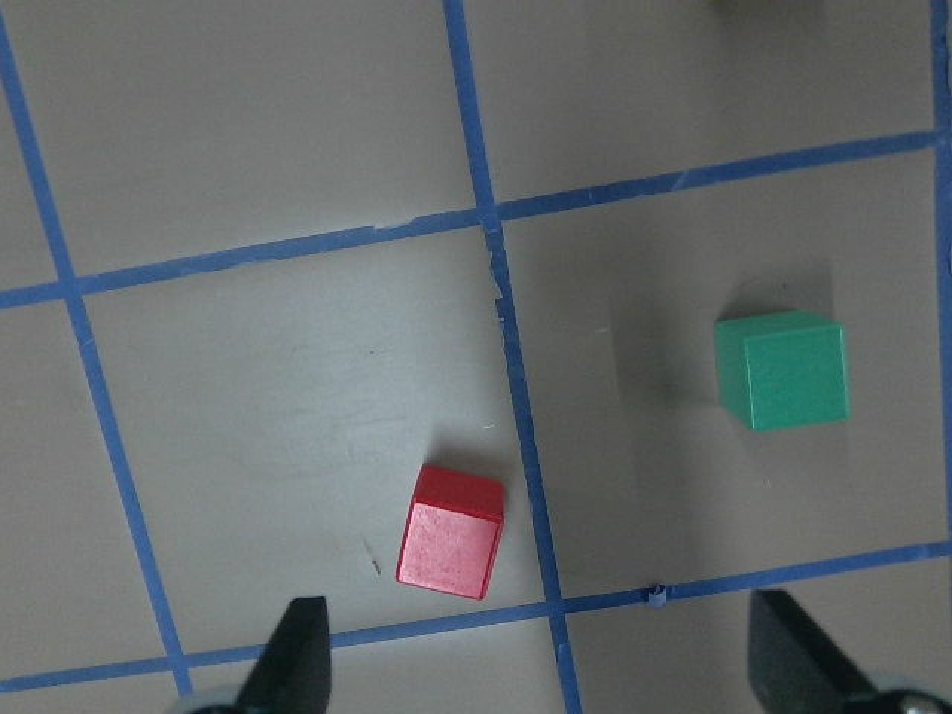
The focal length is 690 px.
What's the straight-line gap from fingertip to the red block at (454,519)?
The gap is 20.2 centimetres.

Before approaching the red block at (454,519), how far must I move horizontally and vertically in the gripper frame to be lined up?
Go 2.7 centimetres left and 4.8 centimetres down.

